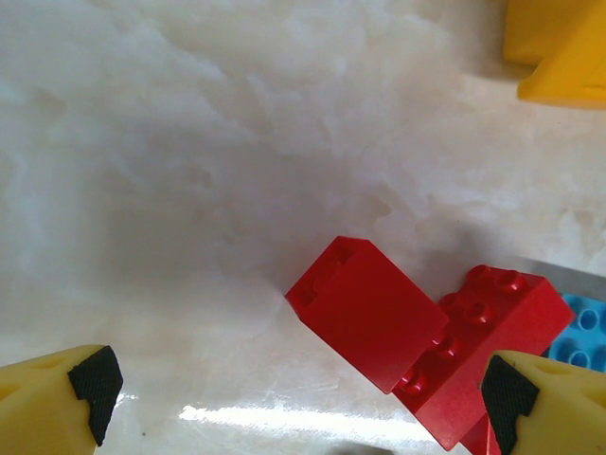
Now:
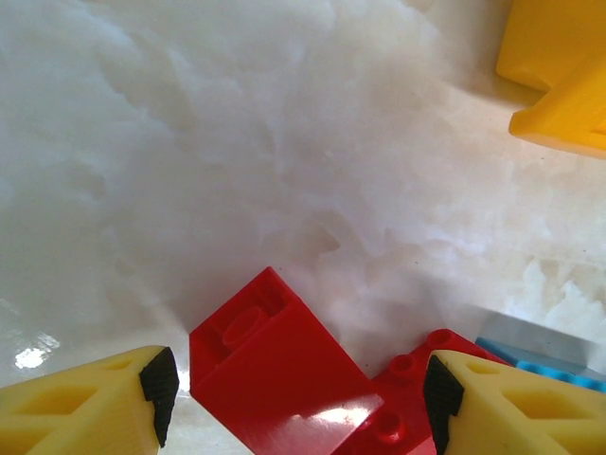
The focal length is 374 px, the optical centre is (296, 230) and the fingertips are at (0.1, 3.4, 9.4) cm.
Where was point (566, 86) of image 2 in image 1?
[553, 51]
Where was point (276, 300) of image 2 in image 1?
[346, 254]
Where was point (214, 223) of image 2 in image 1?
[292, 200]
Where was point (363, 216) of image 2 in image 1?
[407, 185]
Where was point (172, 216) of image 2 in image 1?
[261, 197]
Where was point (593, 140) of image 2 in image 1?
[589, 94]
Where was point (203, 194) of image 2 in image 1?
[282, 179]
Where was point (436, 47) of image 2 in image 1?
[449, 47]
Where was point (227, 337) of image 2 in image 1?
[315, 286]
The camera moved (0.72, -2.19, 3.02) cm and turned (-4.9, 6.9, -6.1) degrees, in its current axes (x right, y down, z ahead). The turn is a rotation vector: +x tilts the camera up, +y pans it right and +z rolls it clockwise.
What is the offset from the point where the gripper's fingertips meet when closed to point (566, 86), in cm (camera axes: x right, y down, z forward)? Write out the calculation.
Match in image 1: (553, 51)
Lens distortion: small
Corrected for the turn = (553, 51) rotated by (4.9, -6.9, 6.1) degrees = (518, 51)
Shift in x = 518 - 566 = -48 px
Pixels from centre = 518 - 296 = 222 px
Depth = (focal length * move right - pixels from centre * move ahead) / shift = (374 * 0.72 - 222 * 3.02) / (-48) = (269.28 - 670.44) / (-48) = -401.16 / (-48) = 8.4 cm
Right of the camera = (x - centre x) * depth / focal length = (566 - 296) * 8.4 / 374 = 6.1 cm
Down from the camera = (y - centre y) * depth / focal length = (86 - 230) * 8.4 / 374 = -3.2 cm
From the fingertips = (right, down, depth) - fingertips = (6.1, -3.2, 8.4) - (0.1, 3.4, 9.4) = (6.0, -6.6, -1.0) cm
Between the fingers? no
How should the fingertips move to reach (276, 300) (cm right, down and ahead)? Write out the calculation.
Match in image 1: (346, 254)
Lens distortion: small
Corrected for the turn = (346, 254) rotated by (4.9, -6.9, 6.1) degrees = (300, 225)
Shift in y = 225 - 300 = -75 px
Pixels from centre = 225 - 230 = -5 px
Depth = (focal length * move down - pixels from centre * move ahead) / shift = (374 * (-2.19) - (-5) * 3.02) / (-75) = (-819.06 - (-15.1)) / (-75) = -803.96 / (-75) = 10.7 cm
Right of the camera = (x - centre x) * depth / focal length = (276 - 296) * 10.7 / 374 = -0.6 cm
Down from the camera = (y - centre y) * depth / focal length = (300 - 230) * 10.7 / 374 = 2.0 cm
From the fingertips = (right, down, depth) - fingertips = (-0.6, 2.0, 10.7) - (0.1, 3.4, 9.4) = (-0.7, -1.4, 1.3) cm
Between the fingers? no
